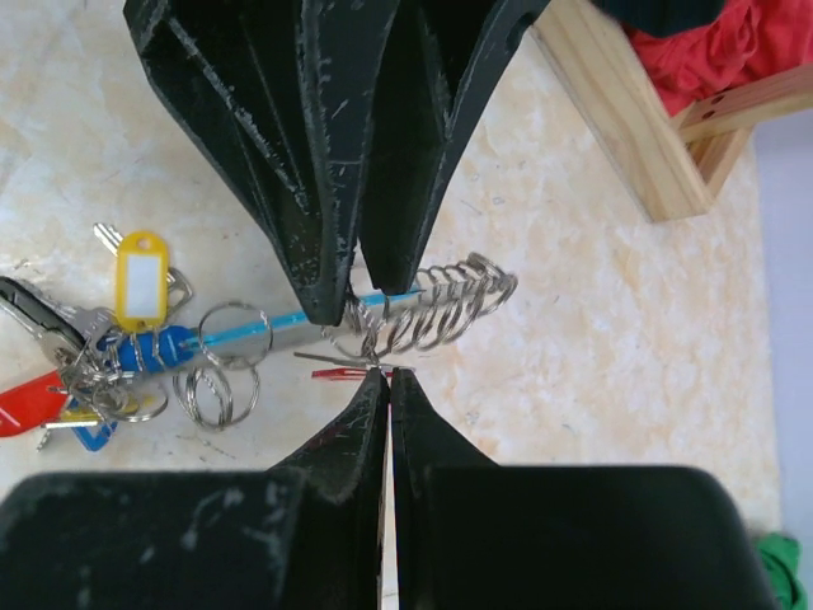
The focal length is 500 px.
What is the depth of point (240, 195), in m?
0.131
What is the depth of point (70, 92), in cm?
22.5
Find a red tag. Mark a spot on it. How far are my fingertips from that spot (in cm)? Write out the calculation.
Where the fingertips would meet: pixel (393, 376), depth: about 14.9 cm
Red tag: pixel (29, 406), depth: about 20.6 cm
Forward = object depth - fingertip depth = 20.6 - 14.9 = 5.7 cm
Right of the fingertips: about -15.4 cm
Down from the fingertips: about 2.0 cm
Total distance = sqrt(forward^2 + right^2 + down^2) = sqrt(5.7^2 + (-15.4)^2 + 2.0^2) = 16.5 cm
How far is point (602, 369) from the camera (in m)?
0.414
